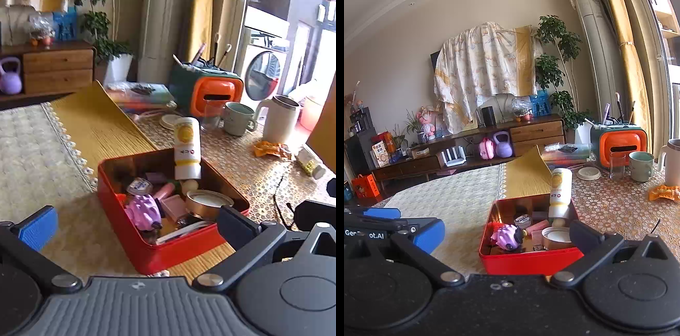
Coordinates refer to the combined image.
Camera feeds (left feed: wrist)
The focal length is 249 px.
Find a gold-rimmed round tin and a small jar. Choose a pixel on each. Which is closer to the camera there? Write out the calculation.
Gold-rimmed round tin: pixel (208, 201), depth ≈ 35.7 cm
Small jar: pixel (139, 186), depth ≈ 40.1 cm
Depths: 35.7 < 40.1
Answer: gold-rimmed round tin
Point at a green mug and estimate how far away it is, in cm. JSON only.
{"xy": [238, 118], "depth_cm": 62.2}
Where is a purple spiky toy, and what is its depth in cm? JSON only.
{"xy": [143, 212], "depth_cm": 31.9}
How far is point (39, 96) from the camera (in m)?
1.62
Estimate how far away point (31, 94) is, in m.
1.60
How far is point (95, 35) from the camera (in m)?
1.72
